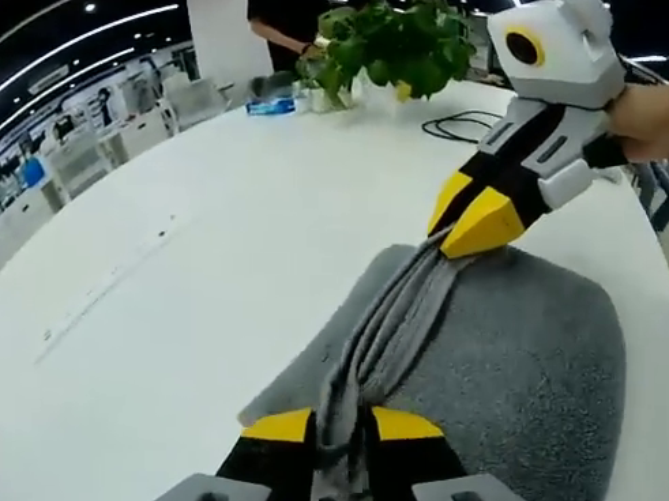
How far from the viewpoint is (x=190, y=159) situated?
0.522 meters

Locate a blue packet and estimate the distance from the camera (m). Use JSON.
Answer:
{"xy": [270, 105], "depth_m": 0.709}

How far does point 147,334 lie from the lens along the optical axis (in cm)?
19.7

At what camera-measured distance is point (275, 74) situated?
657 mm

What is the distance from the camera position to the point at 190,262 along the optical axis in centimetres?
26.2

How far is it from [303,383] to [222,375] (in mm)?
67

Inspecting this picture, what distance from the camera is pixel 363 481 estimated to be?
86 mm

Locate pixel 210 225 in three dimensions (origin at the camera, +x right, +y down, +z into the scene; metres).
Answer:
(-0.142, -0.031, 0.309)

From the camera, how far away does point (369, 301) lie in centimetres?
17.2

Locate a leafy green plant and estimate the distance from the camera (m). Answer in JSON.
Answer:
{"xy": [397, 44], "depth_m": 0.442}

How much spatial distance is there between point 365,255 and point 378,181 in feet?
0.450

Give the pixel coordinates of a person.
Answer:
(284, 3)

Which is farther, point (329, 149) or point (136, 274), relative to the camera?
point (329, 149)

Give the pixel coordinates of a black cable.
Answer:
(458, 123)

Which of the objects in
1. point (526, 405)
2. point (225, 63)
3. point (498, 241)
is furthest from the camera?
point (225, 63)

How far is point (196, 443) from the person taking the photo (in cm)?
13.0

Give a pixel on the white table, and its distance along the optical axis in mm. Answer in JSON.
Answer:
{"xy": [172, 289], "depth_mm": 235}

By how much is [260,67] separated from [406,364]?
3246mm

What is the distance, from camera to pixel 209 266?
25.4 centimetres

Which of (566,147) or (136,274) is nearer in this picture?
(566,147)

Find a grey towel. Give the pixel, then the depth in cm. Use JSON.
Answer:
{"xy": [526, 384], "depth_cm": 10.2}

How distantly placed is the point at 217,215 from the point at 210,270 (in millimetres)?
98

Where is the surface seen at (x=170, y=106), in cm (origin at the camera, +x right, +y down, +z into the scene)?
(-143.9, -128.9, 201.3)
